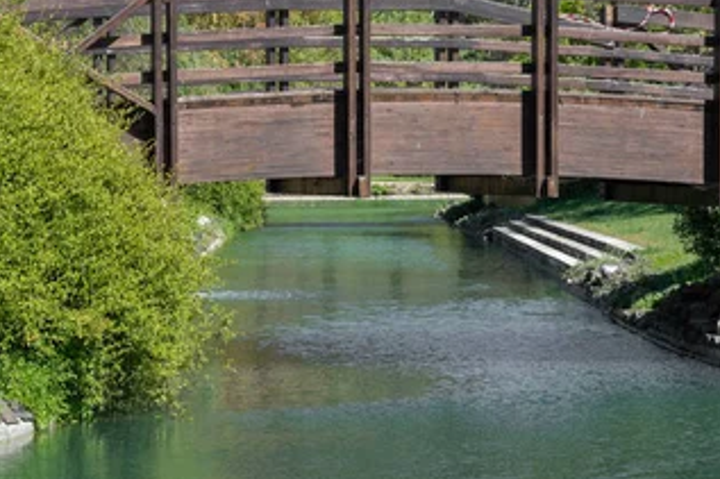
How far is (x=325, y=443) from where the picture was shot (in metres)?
24.3

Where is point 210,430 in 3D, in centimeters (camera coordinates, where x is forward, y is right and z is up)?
(2503, -159, -202)

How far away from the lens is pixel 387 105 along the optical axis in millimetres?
27029

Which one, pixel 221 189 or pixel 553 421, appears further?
pixel 221 189

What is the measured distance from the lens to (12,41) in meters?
24.8

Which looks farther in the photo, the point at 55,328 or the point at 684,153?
the point at 684,153

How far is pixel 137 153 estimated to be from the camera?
25320mm

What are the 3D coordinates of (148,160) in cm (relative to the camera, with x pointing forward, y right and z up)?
(2637, -236, 89)

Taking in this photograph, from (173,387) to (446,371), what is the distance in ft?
16.9

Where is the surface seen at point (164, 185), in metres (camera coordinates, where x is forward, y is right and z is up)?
(25.65, -2.12, 0.59)

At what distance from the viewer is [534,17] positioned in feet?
88.1

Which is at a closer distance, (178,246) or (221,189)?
(178,246)

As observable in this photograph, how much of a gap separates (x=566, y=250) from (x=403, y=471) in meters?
26.8

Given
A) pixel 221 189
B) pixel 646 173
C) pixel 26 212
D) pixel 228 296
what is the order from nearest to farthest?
pixel 26 212 → pixel 646 173 → pixel 228 296 → pixel 221 189

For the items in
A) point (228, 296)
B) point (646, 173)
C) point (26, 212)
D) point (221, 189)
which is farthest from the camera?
point (221, 189)

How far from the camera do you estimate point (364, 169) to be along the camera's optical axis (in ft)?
88.1

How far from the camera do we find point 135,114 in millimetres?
26577

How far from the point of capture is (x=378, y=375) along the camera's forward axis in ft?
99.0

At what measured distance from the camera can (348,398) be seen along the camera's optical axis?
1099 inches

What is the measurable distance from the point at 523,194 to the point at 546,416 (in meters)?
3.38

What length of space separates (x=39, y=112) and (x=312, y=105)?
4.00m

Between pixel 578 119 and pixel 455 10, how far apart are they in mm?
2363

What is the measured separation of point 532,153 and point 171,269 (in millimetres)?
5032
